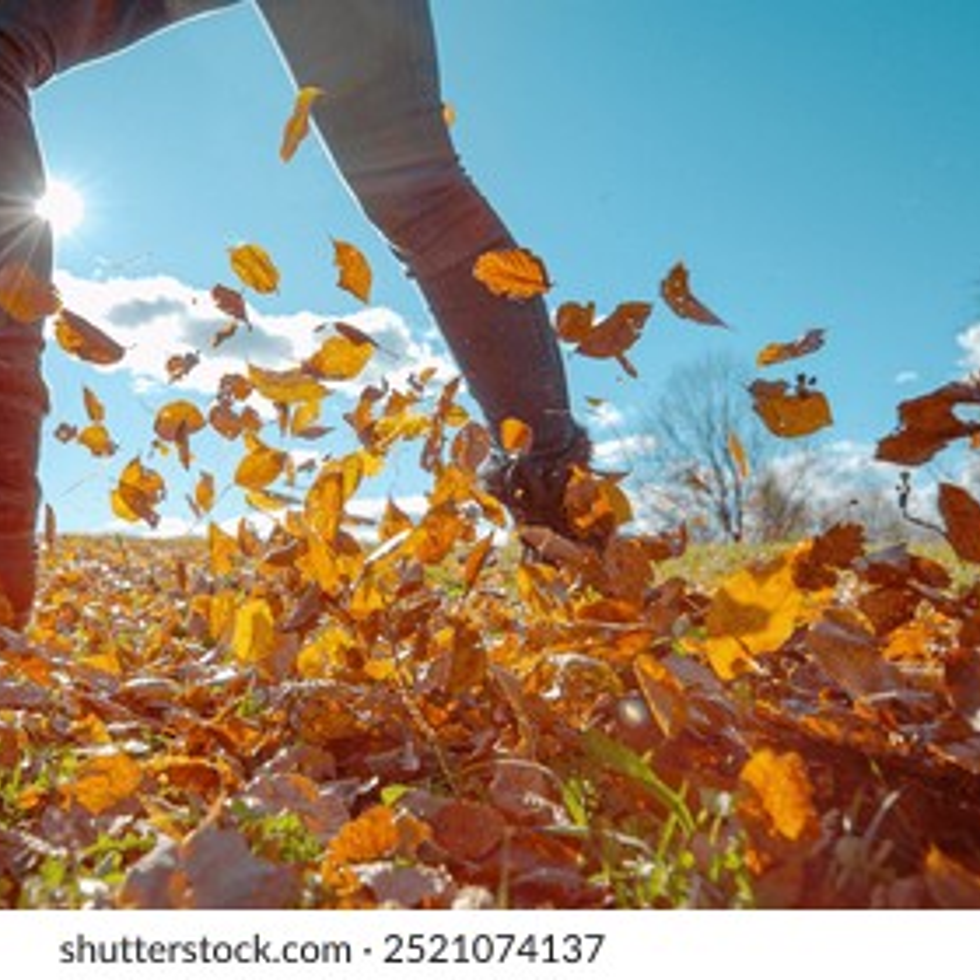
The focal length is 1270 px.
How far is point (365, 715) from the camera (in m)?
0.859
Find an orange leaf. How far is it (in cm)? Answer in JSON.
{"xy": [943, 418], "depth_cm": 70.4}
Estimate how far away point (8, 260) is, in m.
0.963
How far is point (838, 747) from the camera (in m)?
0.630
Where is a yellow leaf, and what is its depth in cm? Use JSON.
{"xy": [750, 614], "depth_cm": 65.8}
